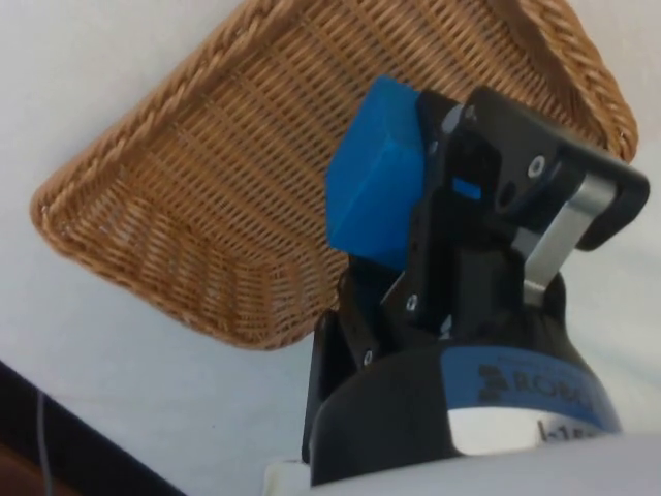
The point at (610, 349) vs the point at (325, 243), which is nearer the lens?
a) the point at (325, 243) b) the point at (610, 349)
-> a)
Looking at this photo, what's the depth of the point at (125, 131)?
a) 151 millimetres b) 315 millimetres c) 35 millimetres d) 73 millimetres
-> b)
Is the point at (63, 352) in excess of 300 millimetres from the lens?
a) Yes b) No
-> a)
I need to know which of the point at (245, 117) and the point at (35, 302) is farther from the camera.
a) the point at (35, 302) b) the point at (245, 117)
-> a)
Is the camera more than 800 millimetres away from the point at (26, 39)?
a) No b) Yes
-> a)
